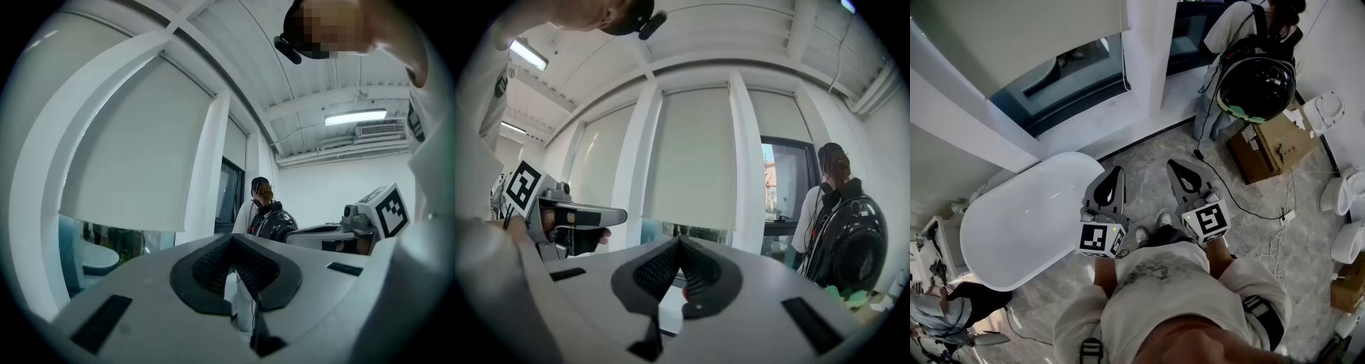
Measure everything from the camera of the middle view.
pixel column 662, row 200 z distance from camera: 849 millimetres.
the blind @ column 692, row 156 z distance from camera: 850 millimetres.
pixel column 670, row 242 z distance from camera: 95 millimetres.
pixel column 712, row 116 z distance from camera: 871 millimetres.
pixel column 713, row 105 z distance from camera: 893 millimetres.
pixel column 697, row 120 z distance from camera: 901 millimetres.
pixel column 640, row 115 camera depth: 901 millimetres.
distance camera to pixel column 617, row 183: 800 millimetres.
